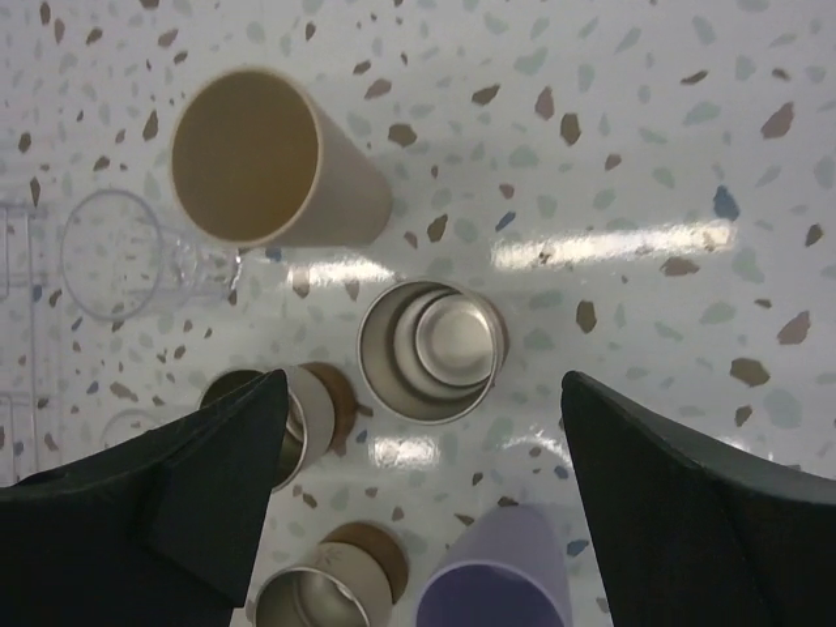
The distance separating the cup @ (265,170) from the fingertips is 0.218 meters.
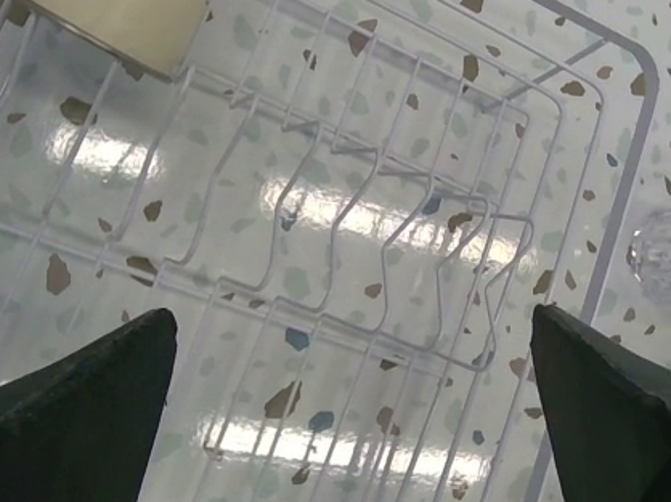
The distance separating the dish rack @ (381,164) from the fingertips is 0.236 meters.
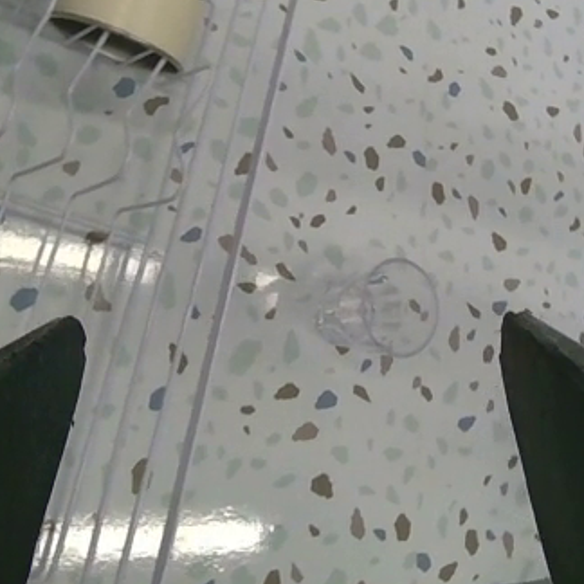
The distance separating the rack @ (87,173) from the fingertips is 0.314 meters.
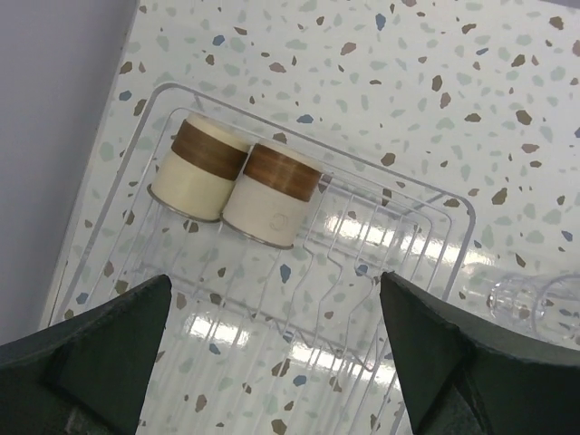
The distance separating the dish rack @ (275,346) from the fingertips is 0.286 meters.
